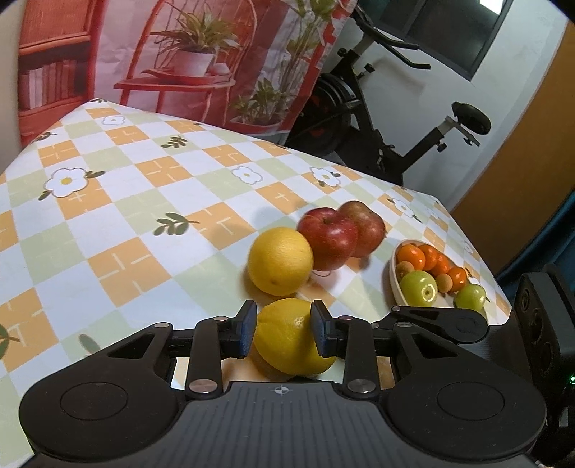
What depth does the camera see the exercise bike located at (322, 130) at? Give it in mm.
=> 1342 mm
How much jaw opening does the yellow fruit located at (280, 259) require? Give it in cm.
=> 5.3 cm
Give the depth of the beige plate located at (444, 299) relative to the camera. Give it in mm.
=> 331 mm
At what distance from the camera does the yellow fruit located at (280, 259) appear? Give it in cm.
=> 20.6 cm
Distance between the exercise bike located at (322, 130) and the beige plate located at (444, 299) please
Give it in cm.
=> 121.8 cm
